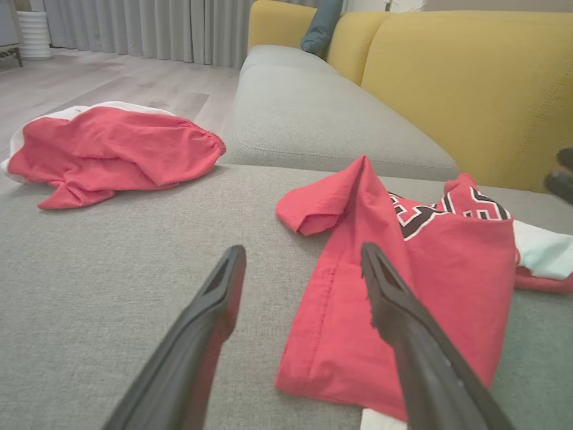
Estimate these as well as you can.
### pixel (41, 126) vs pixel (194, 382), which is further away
pixel (41, 126)

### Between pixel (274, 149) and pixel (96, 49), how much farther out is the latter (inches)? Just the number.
103.9

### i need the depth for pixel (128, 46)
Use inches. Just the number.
128.0

